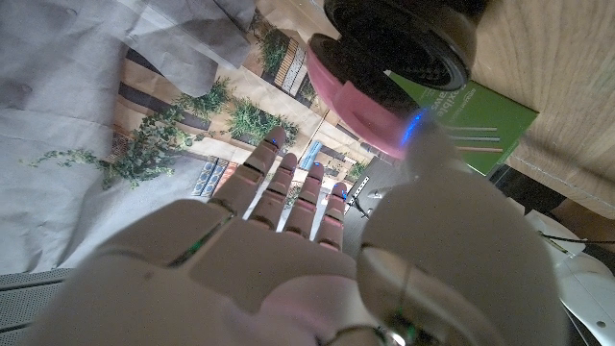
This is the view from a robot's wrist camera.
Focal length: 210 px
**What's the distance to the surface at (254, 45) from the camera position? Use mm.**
Roughly 544 millimetres.

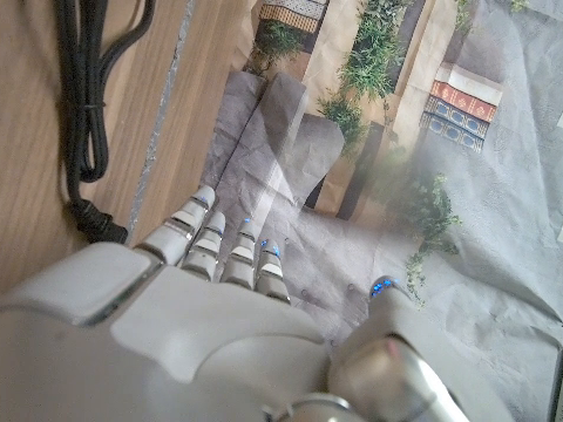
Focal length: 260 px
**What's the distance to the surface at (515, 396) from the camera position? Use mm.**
Roughly 582 millimetres.

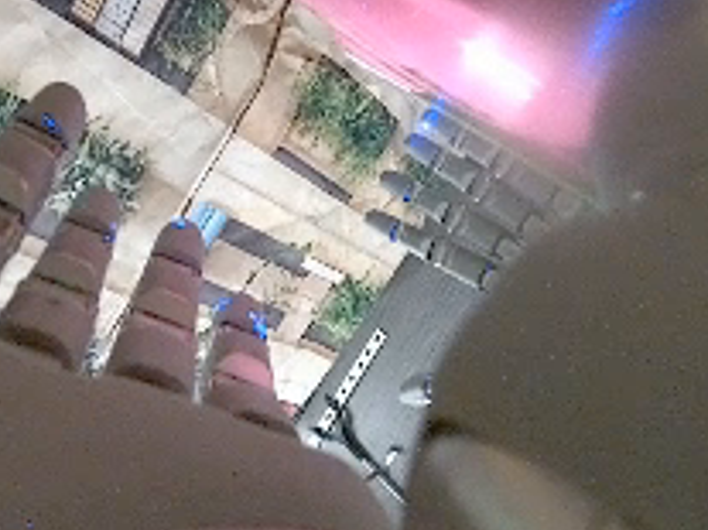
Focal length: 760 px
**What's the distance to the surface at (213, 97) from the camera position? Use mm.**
Roughly 780 millimetres.

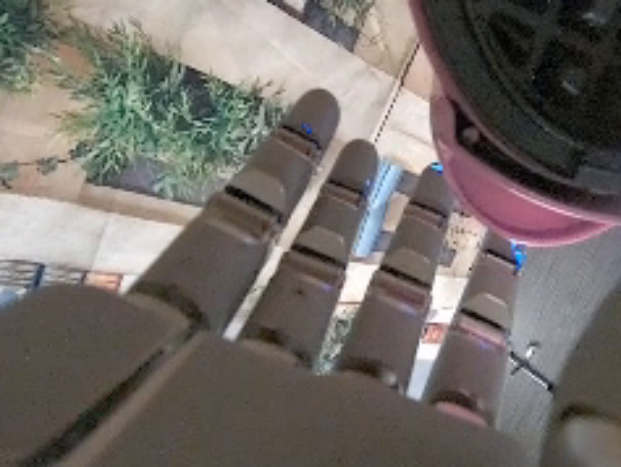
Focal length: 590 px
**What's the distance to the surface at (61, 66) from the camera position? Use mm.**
Roughly 460 millimetres.

